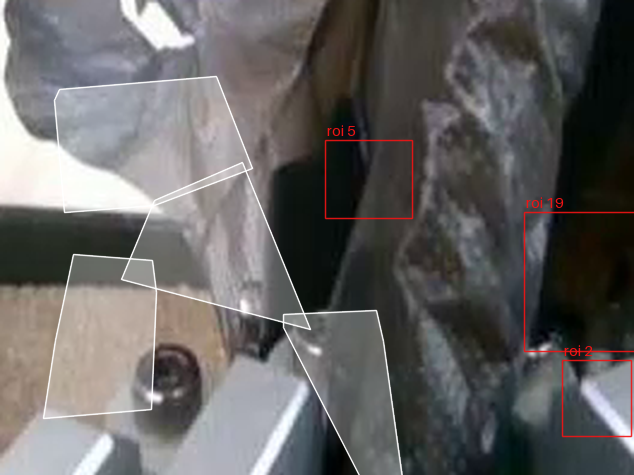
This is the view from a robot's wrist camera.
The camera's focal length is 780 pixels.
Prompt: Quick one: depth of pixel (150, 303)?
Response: 59.1 centimetres

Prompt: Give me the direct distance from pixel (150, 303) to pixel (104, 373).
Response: 6.3 centimetres

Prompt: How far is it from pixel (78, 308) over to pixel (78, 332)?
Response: 1.6 centimetres

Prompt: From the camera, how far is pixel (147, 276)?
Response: 59.0 centimetres

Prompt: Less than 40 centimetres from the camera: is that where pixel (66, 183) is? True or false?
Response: false

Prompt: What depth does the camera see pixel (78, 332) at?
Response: 54.6 centimetres

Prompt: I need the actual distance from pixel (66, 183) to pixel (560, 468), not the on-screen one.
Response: 45.7 centimetres

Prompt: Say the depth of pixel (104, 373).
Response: 54.0 centimetres

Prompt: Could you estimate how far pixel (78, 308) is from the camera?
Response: 55.6 centimetres

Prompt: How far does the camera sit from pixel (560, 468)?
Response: 9.1 centimetres

